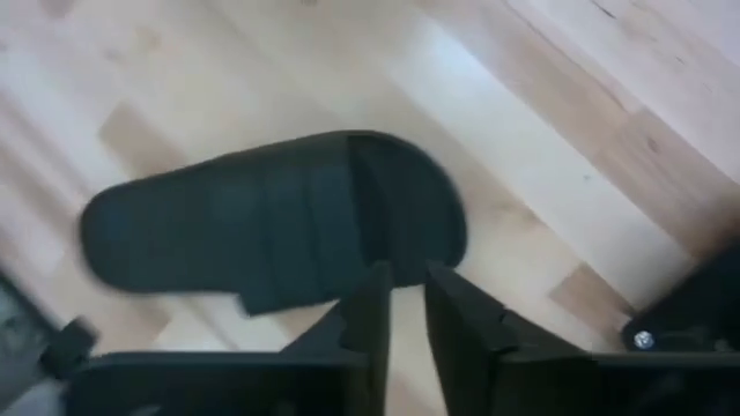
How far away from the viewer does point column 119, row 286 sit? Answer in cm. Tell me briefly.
The range from the camera to point column 119, row 286 is 25.8 centimetres.

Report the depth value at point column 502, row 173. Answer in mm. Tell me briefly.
Point column 502, row 173 sits 235 millimetres from the camera.

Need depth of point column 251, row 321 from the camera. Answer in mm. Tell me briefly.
Point column 251, row 321 appears at a camera distance of 275 millimetres.

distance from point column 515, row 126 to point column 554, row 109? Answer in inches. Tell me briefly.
Measured in 3D, the distance from point column 515, row 126 to point column 554, row 109 is 1.0 inches.

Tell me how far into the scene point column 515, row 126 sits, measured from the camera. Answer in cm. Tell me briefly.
In camera coordinates, point column 515, row 126 has a depth of 23.1 centimetres.

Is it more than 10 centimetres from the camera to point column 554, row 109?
yes

